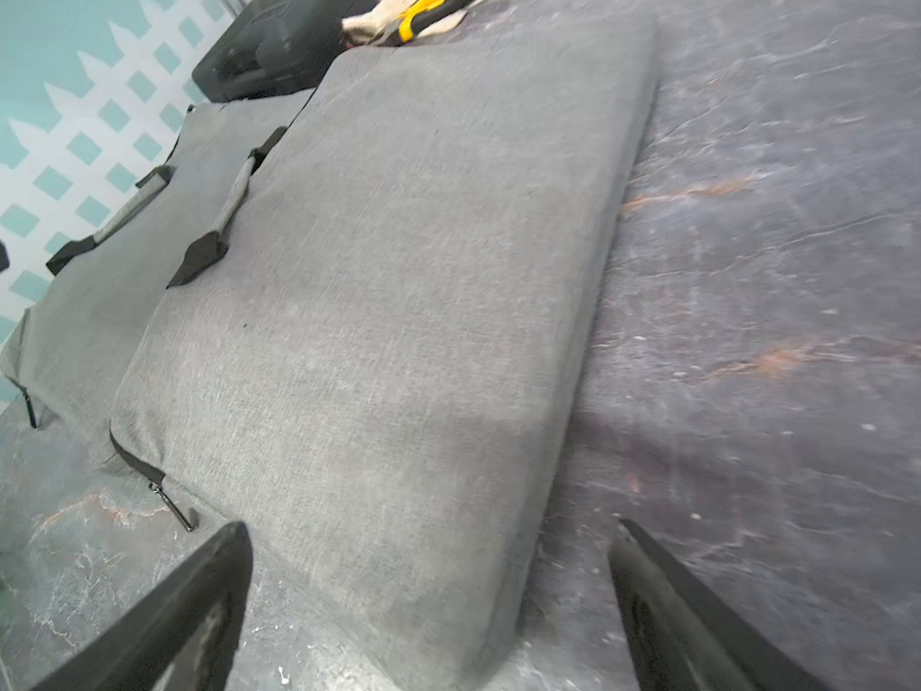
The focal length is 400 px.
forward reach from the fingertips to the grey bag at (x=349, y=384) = 11.4 centimeters
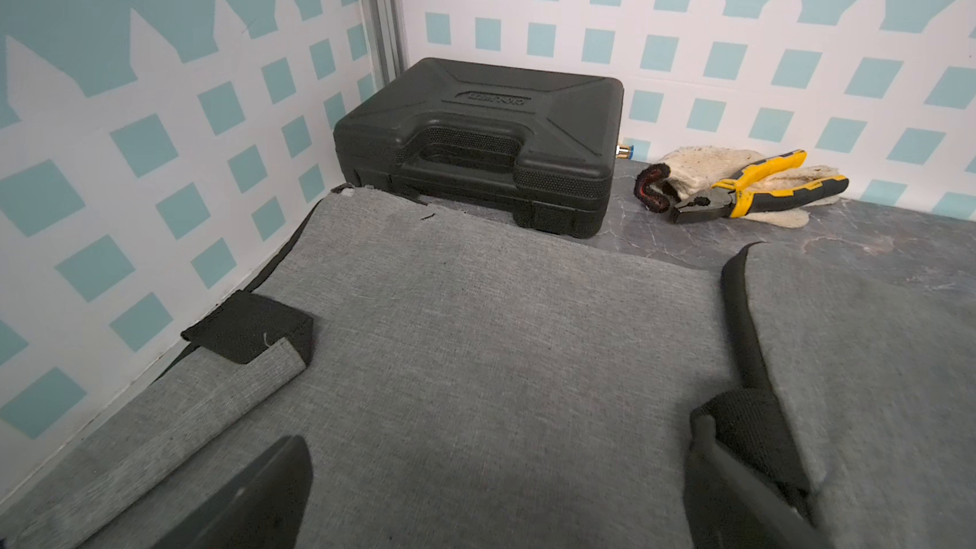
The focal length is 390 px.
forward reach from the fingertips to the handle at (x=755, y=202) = 24.6 centimeters
